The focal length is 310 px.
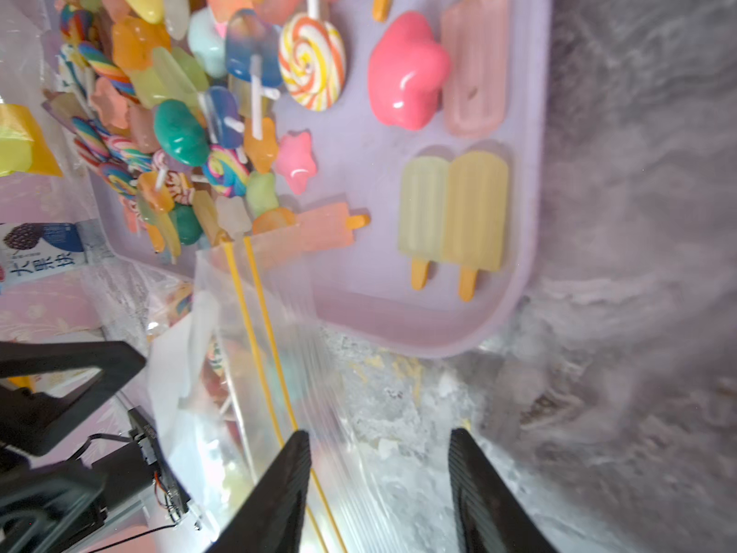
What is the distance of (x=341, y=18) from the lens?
93mm

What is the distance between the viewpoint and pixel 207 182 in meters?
0.165

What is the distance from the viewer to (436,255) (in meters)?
0.090

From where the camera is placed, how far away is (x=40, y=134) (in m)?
0.362

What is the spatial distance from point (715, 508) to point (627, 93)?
0.281ft

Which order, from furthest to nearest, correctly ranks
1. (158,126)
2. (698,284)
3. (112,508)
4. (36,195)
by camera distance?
(36,195) → (112,508) → (158,126) → (698,284)

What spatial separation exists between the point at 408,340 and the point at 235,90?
0.354 feet

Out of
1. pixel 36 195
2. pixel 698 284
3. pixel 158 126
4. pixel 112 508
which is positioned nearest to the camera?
pixel 698 284

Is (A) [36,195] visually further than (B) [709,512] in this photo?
Yes

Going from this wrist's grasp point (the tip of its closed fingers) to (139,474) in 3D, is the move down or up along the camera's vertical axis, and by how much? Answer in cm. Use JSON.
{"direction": "down", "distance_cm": 19.7}

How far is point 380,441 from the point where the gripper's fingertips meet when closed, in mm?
43

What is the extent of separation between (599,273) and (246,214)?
14.2 cm

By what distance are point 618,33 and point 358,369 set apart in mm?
123

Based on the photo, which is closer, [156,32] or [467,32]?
[467,32]

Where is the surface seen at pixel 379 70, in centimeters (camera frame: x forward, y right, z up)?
(7.7, 0.3, 4.8)

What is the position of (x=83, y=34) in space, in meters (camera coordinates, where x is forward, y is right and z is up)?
(0.148, -0.135, 0.106)

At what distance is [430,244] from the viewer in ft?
0.297

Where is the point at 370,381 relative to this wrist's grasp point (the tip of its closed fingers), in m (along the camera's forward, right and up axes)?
(0.035, -0.002, 0.008)

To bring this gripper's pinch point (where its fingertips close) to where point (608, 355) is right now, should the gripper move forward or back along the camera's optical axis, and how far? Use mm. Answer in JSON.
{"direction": "back", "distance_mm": 22}

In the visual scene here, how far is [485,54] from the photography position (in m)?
0.069

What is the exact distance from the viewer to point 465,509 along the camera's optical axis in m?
0.083

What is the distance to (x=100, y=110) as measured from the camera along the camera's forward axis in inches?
6.24

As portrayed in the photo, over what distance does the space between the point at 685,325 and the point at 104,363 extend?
0.652 feet

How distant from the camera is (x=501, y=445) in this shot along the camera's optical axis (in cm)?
9.8

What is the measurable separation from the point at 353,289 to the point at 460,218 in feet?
0.171

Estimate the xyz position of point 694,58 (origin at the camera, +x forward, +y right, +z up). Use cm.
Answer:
(5.4, 5.9, 3.7)
